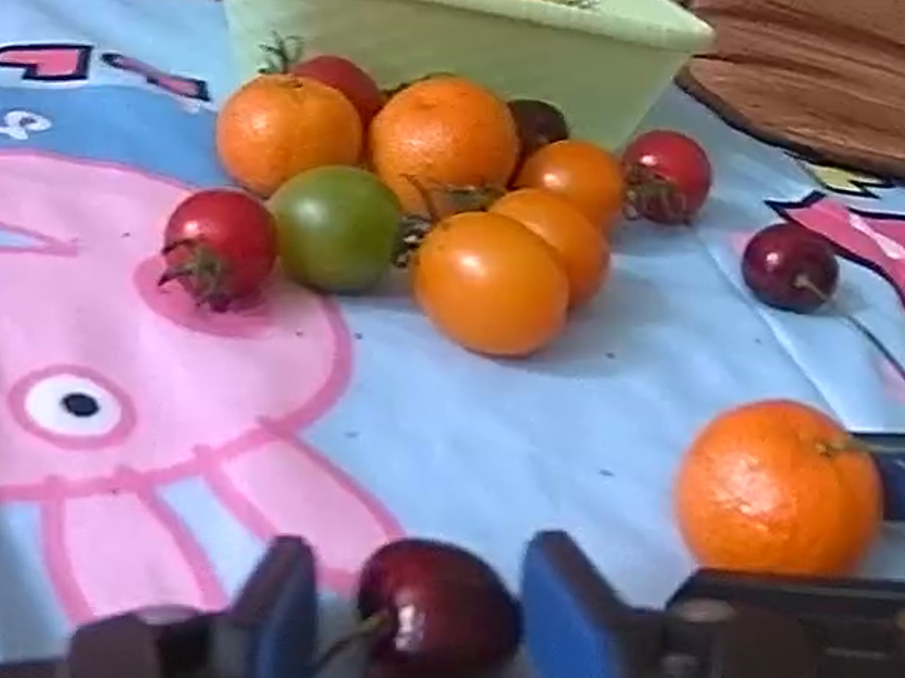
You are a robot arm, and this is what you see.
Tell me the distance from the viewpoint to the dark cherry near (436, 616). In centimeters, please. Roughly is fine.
Approx. 15 cm.
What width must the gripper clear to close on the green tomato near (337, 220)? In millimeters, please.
Approx. 28 mm.
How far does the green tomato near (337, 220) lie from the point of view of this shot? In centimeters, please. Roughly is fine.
Approx. 25 cm.
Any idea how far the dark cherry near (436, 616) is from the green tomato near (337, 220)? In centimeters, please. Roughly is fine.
Approx. 12 cm.
